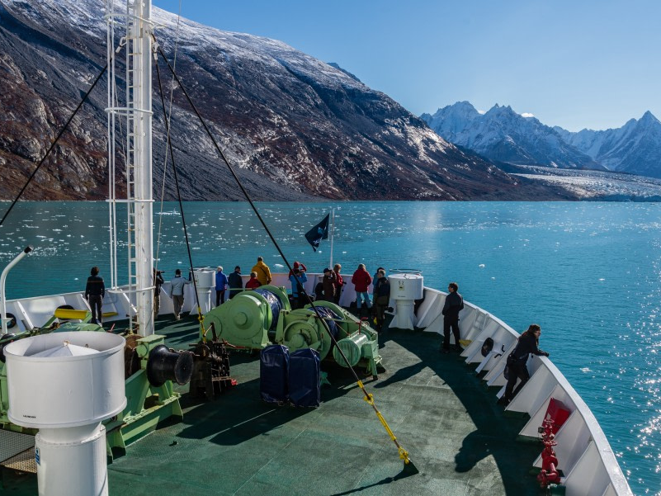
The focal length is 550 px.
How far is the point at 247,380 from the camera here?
11.1 m

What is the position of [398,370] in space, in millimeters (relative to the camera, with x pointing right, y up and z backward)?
(1449, -2639, -11867)

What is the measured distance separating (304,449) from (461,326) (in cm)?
725

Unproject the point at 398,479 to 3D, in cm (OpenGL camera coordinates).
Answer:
(89, -305, -731)

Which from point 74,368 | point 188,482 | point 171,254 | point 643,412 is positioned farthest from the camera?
point 171,254

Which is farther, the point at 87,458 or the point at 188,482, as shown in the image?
the point at 188,482

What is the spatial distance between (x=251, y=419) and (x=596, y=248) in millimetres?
70734

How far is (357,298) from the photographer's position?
1685 centimetres

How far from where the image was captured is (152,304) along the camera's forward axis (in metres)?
9.58

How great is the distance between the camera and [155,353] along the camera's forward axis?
8.24 m

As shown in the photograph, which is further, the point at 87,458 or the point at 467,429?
the point at 467,429

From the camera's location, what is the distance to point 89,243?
59.4 meters

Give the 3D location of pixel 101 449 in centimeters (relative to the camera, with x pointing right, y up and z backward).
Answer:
(-186, -164, -445)

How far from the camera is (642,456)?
1399 cm

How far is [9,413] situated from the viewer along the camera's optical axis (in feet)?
13.7

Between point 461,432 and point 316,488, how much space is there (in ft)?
9.57

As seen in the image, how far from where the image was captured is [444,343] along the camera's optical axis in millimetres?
13080

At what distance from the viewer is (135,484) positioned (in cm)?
700

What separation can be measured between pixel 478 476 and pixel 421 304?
8720mm

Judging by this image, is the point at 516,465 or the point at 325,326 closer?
the point at 516,465

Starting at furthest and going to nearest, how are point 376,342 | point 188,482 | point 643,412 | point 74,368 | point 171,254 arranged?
point 171,254
point 643,412
point 376,342
point 188,482
point 74,368

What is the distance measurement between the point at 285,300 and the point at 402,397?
447 cm

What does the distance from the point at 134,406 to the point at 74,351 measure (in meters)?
4.01
